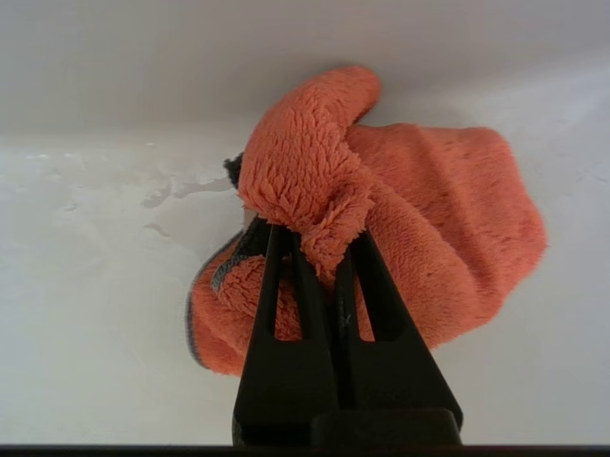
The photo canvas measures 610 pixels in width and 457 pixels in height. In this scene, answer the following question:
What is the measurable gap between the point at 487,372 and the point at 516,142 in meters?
0.12

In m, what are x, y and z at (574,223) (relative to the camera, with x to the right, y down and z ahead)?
(0.132, -0.003, 0.208)

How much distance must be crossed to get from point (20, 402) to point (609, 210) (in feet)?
1.04

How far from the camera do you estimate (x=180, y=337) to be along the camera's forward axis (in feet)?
0.68

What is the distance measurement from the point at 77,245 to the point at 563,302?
0.821ft

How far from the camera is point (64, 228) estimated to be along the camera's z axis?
8.33 inches

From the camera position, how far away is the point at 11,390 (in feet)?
0.68

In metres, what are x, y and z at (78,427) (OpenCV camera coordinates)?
(-0.118, 0.104, 0.203)

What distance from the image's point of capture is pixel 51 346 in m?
0.21

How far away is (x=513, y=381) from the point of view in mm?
201

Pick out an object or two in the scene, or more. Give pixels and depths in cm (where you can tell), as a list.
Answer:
- wet basin [32, 286]: 21.4 cm
- towel [445, 223]

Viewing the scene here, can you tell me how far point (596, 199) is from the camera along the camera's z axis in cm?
20.8

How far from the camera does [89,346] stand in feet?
0.69

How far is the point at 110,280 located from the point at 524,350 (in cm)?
21.4

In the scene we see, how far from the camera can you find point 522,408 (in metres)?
0.20
